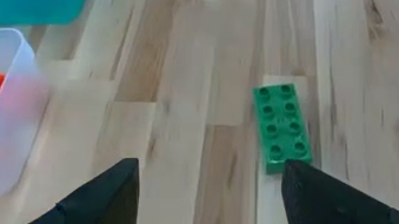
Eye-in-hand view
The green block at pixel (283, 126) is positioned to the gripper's right.
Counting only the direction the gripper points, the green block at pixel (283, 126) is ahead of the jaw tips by 0.15 m.
